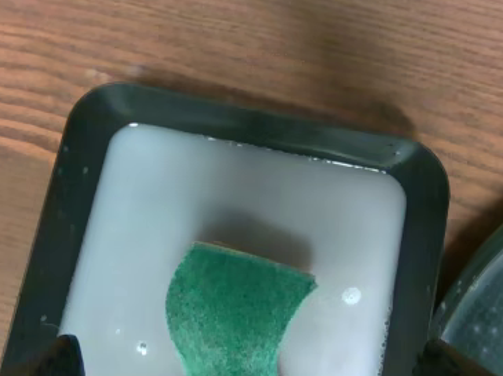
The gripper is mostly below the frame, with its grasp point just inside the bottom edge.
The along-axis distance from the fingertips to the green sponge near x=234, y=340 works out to 3.5 in.
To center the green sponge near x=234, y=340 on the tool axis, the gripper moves 0.3 in left and 3.0 in down.
